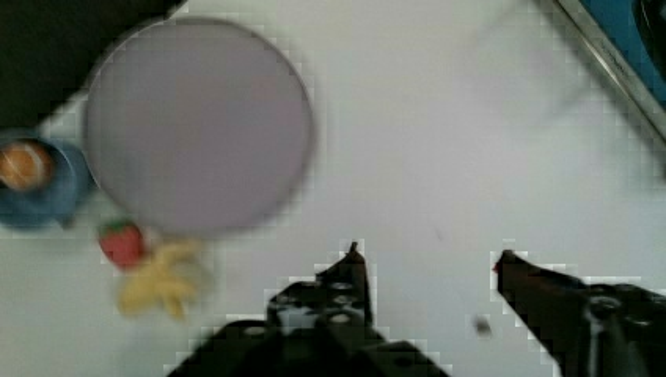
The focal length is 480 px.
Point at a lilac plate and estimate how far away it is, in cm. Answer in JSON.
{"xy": [195, 124], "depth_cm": 51.7}
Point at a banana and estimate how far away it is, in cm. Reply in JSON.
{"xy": [161, 278], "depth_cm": 52.7}
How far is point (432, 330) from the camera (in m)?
0.54
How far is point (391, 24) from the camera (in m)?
0.56
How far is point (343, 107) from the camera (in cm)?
55.4
